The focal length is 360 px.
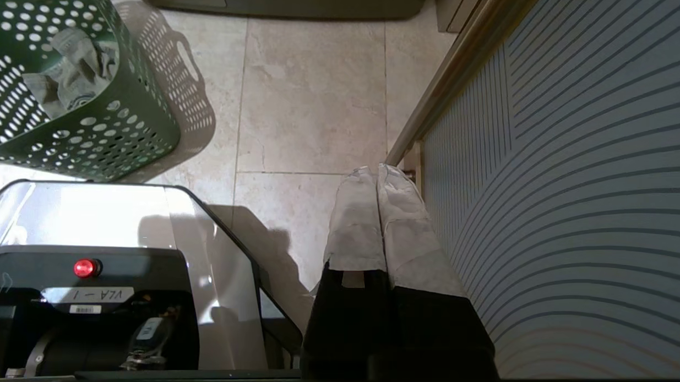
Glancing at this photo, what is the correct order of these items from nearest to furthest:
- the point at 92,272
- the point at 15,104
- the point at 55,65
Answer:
the point at 92,272 → the point at 15,104 → the point at 55,65

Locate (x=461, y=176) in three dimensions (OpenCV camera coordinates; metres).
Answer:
(0.165, -0.019, 0.482)

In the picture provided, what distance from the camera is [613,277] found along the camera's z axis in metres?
0.224

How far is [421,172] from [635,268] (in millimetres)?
472

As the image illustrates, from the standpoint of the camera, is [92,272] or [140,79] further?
[140,79]

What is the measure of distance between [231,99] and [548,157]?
681 mm

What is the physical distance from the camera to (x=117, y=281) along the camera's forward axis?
47.9cm

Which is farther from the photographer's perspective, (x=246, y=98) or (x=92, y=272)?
(x=246, y=98)

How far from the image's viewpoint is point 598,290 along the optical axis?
0.235 m

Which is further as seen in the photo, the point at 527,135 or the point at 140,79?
the point at 140,79

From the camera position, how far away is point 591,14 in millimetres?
243

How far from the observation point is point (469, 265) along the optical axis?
1.458 ft

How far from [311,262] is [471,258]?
0.378 metres

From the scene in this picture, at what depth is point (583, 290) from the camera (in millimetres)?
248

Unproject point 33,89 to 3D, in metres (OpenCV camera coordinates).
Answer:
(-0.612, -0.202, 0.702)

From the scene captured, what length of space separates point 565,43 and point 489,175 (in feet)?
0.521

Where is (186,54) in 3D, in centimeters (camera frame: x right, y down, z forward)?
(-35.6, -31.6, 81.5)

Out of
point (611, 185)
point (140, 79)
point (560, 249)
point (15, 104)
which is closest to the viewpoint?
point (611, 185)

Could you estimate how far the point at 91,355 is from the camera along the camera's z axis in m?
0.505

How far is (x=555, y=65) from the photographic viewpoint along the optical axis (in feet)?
0.927

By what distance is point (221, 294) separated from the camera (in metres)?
0.486

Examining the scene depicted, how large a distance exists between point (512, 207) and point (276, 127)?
0.566 metres

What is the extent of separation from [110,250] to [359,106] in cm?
55.6
